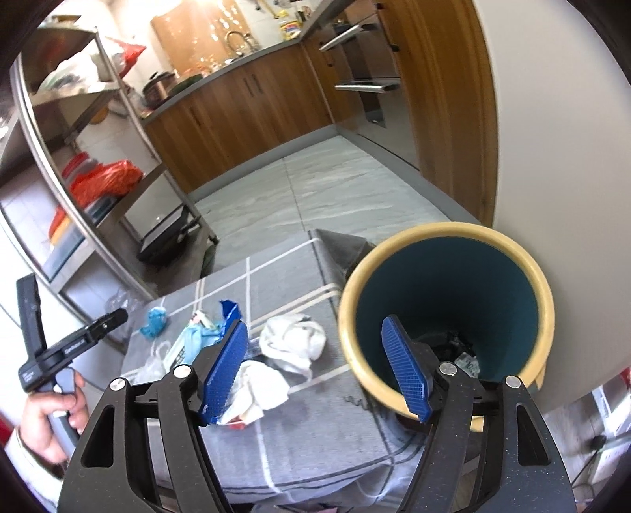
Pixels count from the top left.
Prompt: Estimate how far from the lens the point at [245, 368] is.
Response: 9.4 in

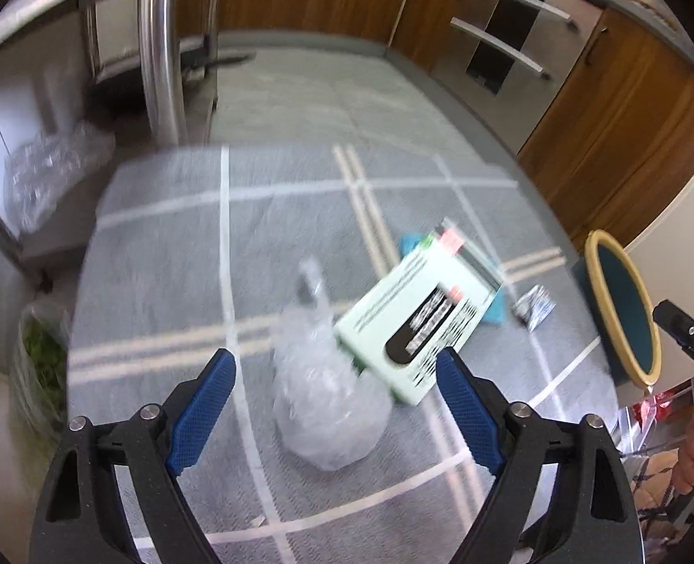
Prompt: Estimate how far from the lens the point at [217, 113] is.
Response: 25.6 in

